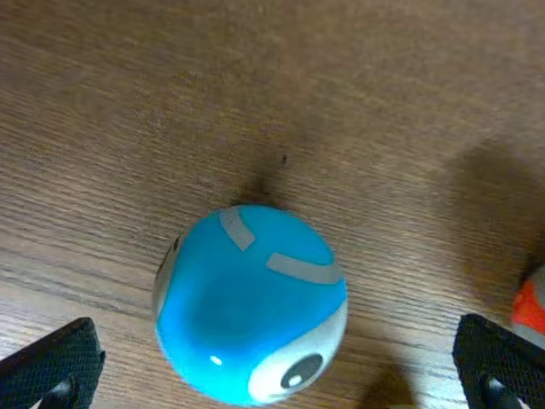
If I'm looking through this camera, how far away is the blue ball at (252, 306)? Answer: Roughly 0.096 meters.
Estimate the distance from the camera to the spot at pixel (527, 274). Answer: Roughly 0.153 meters.
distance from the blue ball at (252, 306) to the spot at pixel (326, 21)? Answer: Roughly 0.114 meters.
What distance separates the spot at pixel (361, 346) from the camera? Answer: Roughly 0.153 meters.
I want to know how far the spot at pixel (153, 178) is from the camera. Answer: Roughly 0.147 meters.
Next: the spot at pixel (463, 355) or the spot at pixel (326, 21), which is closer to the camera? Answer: The spot at pixel (463, 355).
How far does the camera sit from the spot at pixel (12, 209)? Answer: Roughly 0.146 meters.
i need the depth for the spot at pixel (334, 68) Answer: Roughly 0.147 meters.
